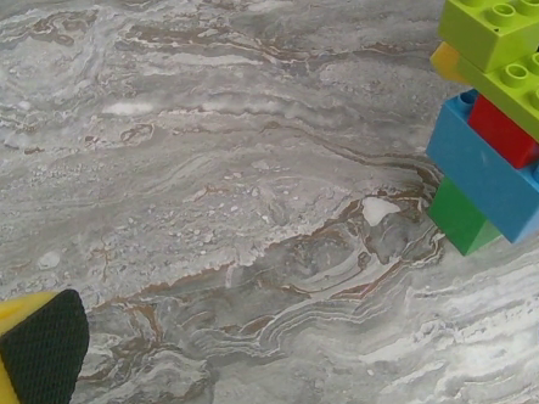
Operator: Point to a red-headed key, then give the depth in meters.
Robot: I can't spot any red-headed key.
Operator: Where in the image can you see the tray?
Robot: I can't spot any tray.
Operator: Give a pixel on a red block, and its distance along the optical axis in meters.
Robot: 512,127, 0.194 meters
